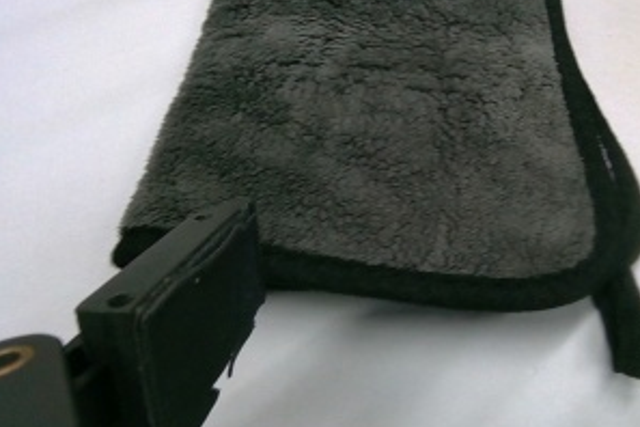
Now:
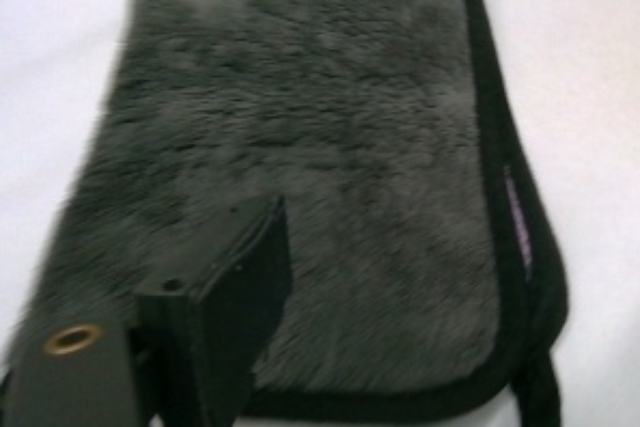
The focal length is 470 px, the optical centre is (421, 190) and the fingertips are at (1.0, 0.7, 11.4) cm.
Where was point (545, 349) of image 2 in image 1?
[628, 264]
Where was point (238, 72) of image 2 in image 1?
[337, 7]
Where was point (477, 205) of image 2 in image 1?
[565, 133]
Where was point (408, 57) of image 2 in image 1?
[493, 10]
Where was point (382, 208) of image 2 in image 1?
[479, 127]
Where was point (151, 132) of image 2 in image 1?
[258, 46]
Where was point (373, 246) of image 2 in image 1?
[474, 157]
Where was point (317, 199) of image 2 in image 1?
[418, 115]
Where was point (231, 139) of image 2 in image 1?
[333, 60]
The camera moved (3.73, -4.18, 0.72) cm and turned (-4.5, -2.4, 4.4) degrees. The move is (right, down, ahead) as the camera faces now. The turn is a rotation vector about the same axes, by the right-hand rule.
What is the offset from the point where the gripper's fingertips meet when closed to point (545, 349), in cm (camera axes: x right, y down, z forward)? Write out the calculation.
Match in image 1: (628, 264)
Lens distortion: small
With the camera's turn undone = (628, 264) rotated by (4.5, 2.4, -4.4) degrees = (654, 211)
Shift in y = 211 − 349 = -138 px
Pixels from centre = 211 − 190 = 21 px
Depth = (focal length × move down − pixels from centre × move ahead) / shift = (470 × (-4.18) − 21 × 0.72) / (-138) = (-1964.6 − 15.12) / (-138) = -1979.72 / (-138) = 14.3 cm
Right of the camera = (x − centre x) × depth / focal length = (545 − 421) × 14.3 / 470 = 3.8 cm
Down from the camera = (y − centre y) × depth / focal length = (349 − 190) × 14.3 / 470 = 4.8 cm
Offset = (right, down, depth) − fingertips = (3.8, 4.8, 14.3) − (1.0, 0.7, 11.4) = (2.8, 4.1, 2.9) cm
Would closing now pinch that exact spot? no
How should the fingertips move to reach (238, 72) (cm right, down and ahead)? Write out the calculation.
Match in image 1: (337, 7)
Lens distortion: small
With the camera's turn undone = (337, 7) rotated by (4.5, 2.4, -4.4) degrees = (339, -29)
Shift in x = 339 − 238 = 101 px
Pixels from centre = 339 − 421 = -82 px
Depth = (focal length × move right − pixels from centre × move ahead) / shift = (470 × 3.73 − (-82) × 0.72) / 101 = (1753.1 − (-59.04)) / 101 = 1812.14 / 101 = 17.9 cm
Right of the camera = (x − centre x) × depth / focal length = (238 − 421) × 17.9 / 470 = -7.0 cm
Down from the camera = (y − centre y) × depth / focal length = (72 − 190) × 17.9 / 470 = -4.5 cm
Offset = (right, down, depth) − fingertips = (-7.0, -4.5, 17.9) − (1.0, 0.7, 11.4) = (-8.0, -5.2, 6.5) cm
Would closing now pinch that exact spot? no
